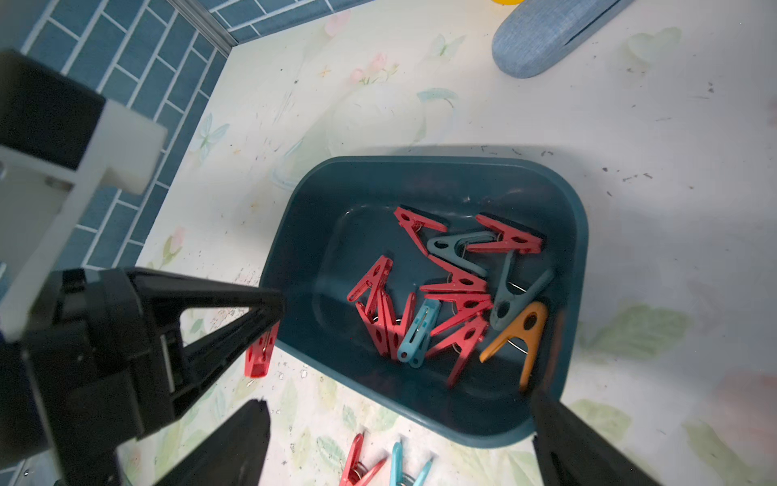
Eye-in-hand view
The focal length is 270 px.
- the red clip located at (465, 282) lateral offset: right by 0.06 m
- the red clothespin located at (516, 240)/the orange clothespin located at (527, 326) closer to jaws: the orange clothespin
